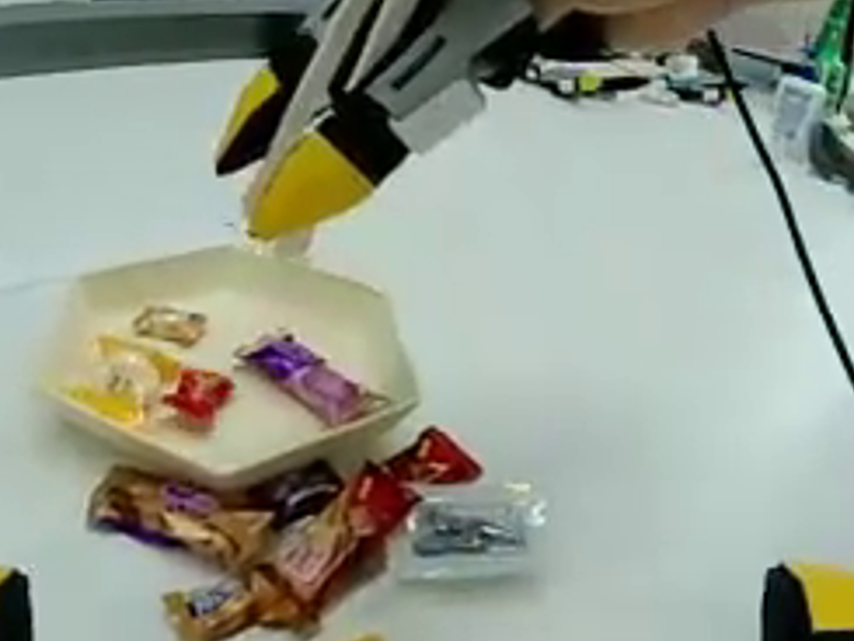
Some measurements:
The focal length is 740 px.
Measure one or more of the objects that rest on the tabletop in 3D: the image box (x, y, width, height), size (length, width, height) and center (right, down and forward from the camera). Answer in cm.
- brown candy packet: [87, 467, 185, 104], [8.0, 3.0, 1.8], [-11.0, 9.1, 30.6] cm
- clear plastic packet: [394, 484, 153, 98], [8.4, 4.6, 1.7], [2.3, 9.9, 33.6] cm

